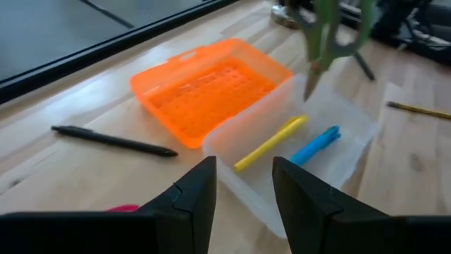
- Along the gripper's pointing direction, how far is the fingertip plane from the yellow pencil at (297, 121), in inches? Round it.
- about 8 in
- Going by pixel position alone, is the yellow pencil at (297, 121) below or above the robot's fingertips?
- above
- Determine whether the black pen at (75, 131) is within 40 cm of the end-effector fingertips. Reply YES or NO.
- YES
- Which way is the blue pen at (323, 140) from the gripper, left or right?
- right
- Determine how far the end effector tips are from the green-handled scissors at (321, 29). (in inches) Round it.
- about 6 in
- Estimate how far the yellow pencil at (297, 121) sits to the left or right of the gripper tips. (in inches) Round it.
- right 3 in
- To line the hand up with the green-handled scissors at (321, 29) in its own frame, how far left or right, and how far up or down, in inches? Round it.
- right 3 in, up 3 in
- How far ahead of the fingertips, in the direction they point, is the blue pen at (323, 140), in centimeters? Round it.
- about 18 cm
